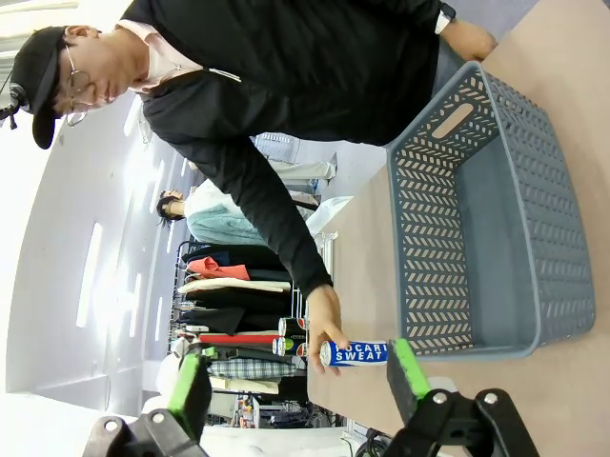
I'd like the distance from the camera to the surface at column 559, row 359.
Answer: 330 mm
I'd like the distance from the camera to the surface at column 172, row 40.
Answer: 497 mm
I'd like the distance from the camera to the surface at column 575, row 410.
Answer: 275 mm
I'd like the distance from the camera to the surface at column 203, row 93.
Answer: 565 mm
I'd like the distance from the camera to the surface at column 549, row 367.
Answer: 344 mm
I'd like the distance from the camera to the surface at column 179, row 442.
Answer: 82 mm
